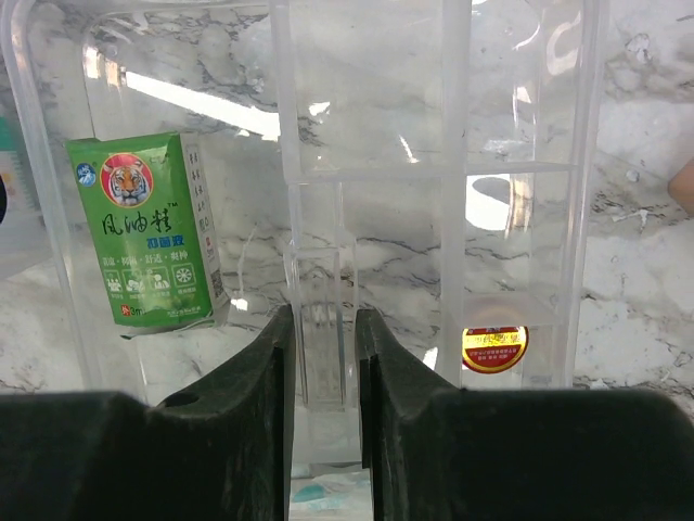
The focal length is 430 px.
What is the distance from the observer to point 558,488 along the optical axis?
0.030m

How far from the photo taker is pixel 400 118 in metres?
0.187

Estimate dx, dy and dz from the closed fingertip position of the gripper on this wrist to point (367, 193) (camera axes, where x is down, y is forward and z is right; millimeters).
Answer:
(-50, 48, 15)

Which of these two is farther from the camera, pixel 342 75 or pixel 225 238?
pixel 225 238

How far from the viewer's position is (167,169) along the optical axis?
4.64 inches

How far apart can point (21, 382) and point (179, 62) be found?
0.198m

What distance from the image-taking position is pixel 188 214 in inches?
4.86

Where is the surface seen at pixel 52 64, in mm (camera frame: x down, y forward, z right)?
(-87, 186, -131)

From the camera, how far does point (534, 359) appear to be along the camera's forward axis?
217 mm

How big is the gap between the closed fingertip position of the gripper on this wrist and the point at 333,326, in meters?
0.005

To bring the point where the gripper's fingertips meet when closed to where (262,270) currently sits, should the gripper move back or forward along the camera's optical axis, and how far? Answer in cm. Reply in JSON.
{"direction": "forward", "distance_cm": 6.2}

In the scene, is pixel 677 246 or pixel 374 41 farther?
pixel 677 246

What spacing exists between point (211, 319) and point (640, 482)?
124 mm

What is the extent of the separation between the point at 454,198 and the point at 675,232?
10.4 centimetres

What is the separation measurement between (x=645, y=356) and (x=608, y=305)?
0.037m

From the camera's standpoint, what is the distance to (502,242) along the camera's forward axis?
20.2cm

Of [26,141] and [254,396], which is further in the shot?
[26,141]

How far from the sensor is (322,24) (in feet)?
0.581

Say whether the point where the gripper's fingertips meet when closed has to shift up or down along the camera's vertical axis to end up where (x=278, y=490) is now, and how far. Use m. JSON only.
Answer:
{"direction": "down", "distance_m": 0.035}

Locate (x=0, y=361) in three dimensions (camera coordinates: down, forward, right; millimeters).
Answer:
(55, 234, -193)

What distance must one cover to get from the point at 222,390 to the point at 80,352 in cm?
19.6

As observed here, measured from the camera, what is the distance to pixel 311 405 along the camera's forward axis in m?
0.157

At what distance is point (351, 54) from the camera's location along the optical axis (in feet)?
0.591

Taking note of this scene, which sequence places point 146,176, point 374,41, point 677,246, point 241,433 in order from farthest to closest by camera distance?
point 677,246 > point 374,41 > point 146,176 > point 241,433

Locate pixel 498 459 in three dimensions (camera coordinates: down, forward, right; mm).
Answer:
(15, 32, 11)

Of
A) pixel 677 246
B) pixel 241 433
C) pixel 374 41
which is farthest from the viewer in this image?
pixel 677 246

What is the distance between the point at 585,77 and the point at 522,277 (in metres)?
0.091
